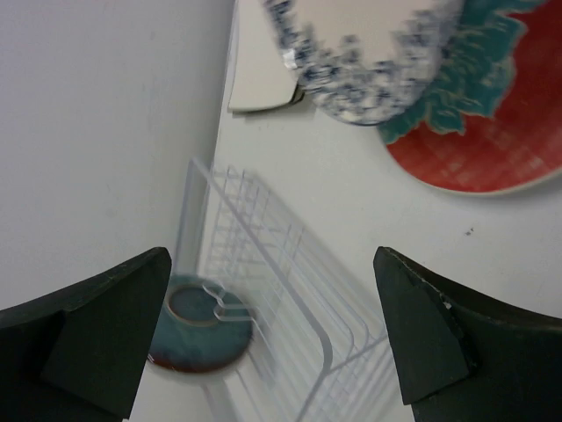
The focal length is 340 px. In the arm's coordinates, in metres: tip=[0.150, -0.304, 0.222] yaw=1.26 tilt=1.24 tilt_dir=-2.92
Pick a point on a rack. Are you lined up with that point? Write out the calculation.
Rack: pixel (317, 364)
Going straight down, the gripper lands at: (505, 244)
Gap right in the picture: about -0.247 m
Gap up in the picture: about -0.166 m
Picture right, in the arm's axes = (cos(yaw), sin(yaw)) = (cos(1.26), sin(1.26)) = (0.306, 0.952)
Picture up, in the arm's axes = (-sin(yaw), cos(yaw)) = (-0.952, 0.306)
Move = gap right * picture right + gap up * picture up = -0.247 * (0.306, 0.952) + (-0.166) * (-0.952, 0.306) = (0.082, -0.286) m
New position = tip + move = (0.150, -0.304) + (0.082, -0.286) = (0.232, -0.590) m
Distance to move = sqrt(0.082^2 + (-0.286)^2) = 0.298 m
Lined up (within 0.02 m)? 0.298 >= 0.02, so no
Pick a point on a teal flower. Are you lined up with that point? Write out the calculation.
Teal flower: pixel (472, 81)
Going straight down, the gripper lands at: (505, 244)
Gap right in the picture: about -0.010 m
Gap up in the picture: about 0.132 m
Picture right, in the arm's axes = (cos(yaw), sin(yaw)) = (cos(1.26), sin(1.26)) = (0.306, 0.952)
Picture up, in the arm's axes = (-sin(yaw), cos(yaw)) = (-0.952, 0.306)
Move = gap right * picture right + gap up * picture up = -0.010 * (0.306, 0.952) + 0.132 * (-0.952, 0.306) = (-0.129, 0.031) m
New position = tip + move = (0.150, -0.304) + (-0.129, 0.031) = (0.021, -0.273) m
Distance to move = sqrt((-0.129)^2 + 0.031^2) = 0.133 m
Lined up (within 0.02 m)? 0.133 >= 0.02, so no
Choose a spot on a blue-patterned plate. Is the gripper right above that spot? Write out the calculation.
Blue-patterned plate: pixel (365, 56)
Going straight down, the gripper lands at: (505, 244)
Gap right in the picture: about -0.028 m
Gap up in the picture: about 0.130 m
Picture right, in the arm's axes = (cos(yaw), sin(yaw)) = (cos(1.26), sin(1.26)) = (0.306, 0.952)
Picture up, in the arm's axes = (-sin(yaw), cos(yaw)) = (-0.952, 0.306)
Move = gap right * picture right + gap up * picture up = -0.028 * (0.306, 0.952) + 0.130 * (-0.952, 0.306) = (-0.132, 0.013) m
New position = tip + move = (0.150, -0.304) + (-0.132, 0.013) = (0.018, -0.291) m
Distance to move = sqrt((-0.132)^2 + 0.013^2) = 0.133 m
Lined up (within 0.02 m)? 0.133 >= 0.02, so no
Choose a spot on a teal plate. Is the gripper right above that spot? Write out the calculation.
Teal plate: pixel (191, 342)
Going straight down, the gripper lands at: (505, 244)
Gap right in the picture: about -0.358 m
Gap up in the picture: about -0.140 m
Picture right, in the arm's axes = (cos(yaw), sin(yaw)) = (cos(1.26), sin(1.26)) = (0.306, 0.952)
Picture up, in the arm's axes = (-sin(yaw), cos(yaw)) = (-0.952, 0.306)
Move = gap right * picture right + gap up * picture up = -0.358 * (0.306, 0.952) + (-0.140) * (-0.952, 0.306) = (0.024, -0.384) m
New position = tip + move = (0.150, -0.304) + (0.024, -0.384) = (0.174, -0.688) m
Distance to move = sqrt(0.024^2 + (-0.384)^2) = 0.385 m
Lined up (within 0.02 m)? 0.385 >= 0.02, so no
